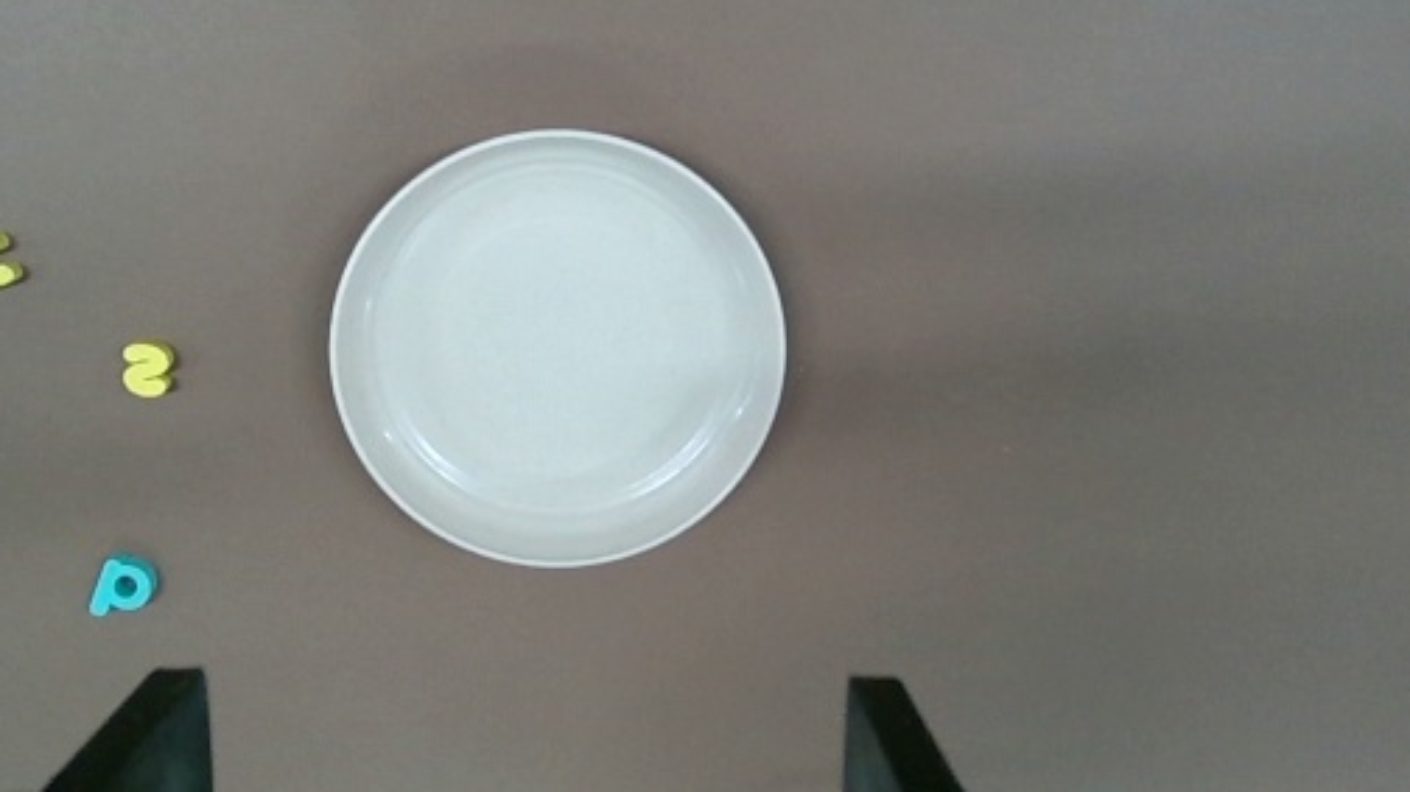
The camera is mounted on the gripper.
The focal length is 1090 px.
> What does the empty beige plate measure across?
The empty beige plate: about 198 mm.
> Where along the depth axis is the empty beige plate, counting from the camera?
The empty beige plate sits about 491 mm away.
